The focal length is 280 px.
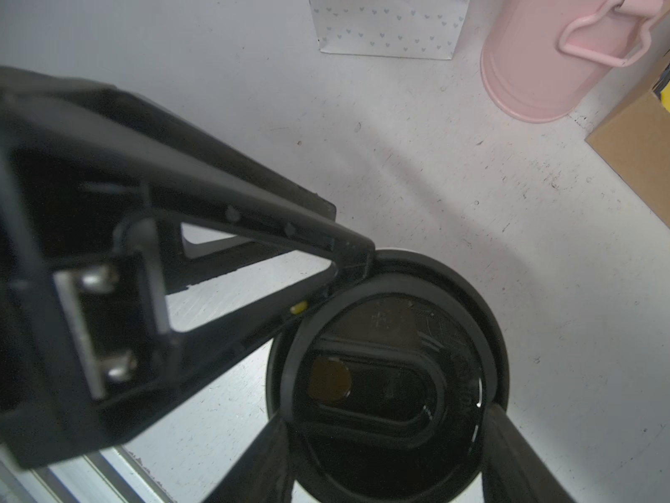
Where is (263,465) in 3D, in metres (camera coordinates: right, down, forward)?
(-0.018, 0.051, 0.073)

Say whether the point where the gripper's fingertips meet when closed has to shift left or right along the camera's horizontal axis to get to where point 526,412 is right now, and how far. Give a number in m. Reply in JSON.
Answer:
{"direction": "right", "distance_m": 0.127}

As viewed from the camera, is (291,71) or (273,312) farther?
(291,71)

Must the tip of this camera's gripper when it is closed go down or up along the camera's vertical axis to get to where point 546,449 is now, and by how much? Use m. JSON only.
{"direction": "down", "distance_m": 0.082}

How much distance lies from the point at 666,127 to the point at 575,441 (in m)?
0.211

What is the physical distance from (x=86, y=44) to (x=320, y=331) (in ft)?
1.072

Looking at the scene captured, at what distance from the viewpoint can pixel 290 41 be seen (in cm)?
25.4

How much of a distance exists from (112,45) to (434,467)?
1.200 feet

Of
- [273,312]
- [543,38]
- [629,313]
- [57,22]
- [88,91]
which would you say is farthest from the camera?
[57,22]

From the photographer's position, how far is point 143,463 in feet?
0.717

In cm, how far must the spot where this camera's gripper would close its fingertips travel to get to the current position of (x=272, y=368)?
4.2

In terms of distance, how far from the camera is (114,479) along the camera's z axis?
0.219 metres

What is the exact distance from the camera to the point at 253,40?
10.19 inches

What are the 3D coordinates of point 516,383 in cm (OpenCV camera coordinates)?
(13.5, 9.2, 18.8)

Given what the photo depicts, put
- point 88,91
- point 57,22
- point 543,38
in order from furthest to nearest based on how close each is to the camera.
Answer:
point 57,22
point 543,38
point 88,91

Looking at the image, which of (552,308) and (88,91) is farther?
(552,308)

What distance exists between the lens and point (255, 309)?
9.7 cm

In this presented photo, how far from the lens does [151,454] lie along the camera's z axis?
0.219m

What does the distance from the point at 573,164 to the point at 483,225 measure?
3.55 inches

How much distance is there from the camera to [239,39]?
0.855 ft

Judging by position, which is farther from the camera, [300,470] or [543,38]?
[543,38]

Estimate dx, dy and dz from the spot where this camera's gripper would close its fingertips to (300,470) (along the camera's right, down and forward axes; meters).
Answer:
(-0.024, 0.013, 0.000)

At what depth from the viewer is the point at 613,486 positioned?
16.8cm

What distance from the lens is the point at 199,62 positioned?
0.861 ft

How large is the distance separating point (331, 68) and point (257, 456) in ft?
0.848

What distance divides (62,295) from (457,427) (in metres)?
0.106

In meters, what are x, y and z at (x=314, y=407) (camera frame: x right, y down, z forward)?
(-0.006, 0.050, 0.096)
